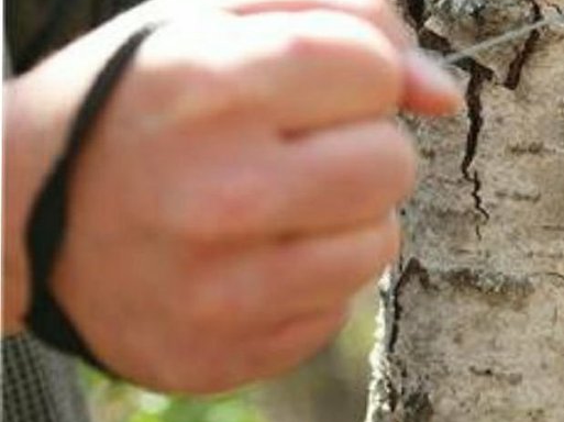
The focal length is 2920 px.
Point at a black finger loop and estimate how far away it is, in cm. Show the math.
Pixel: (57, 209)
Edge pixels: (37, 337), (136, 31)
Size in pixels = sqrt((136 - 37)^2 + (337 - 31)^2) = 322 px
Actual size: about 10.1 cm
Depth = focal length * actual size / size in pixels = 2920 * 10.1 / 322 = 91.6 cm
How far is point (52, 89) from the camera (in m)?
0.920
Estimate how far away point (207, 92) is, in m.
0.899
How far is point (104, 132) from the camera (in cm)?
90.9
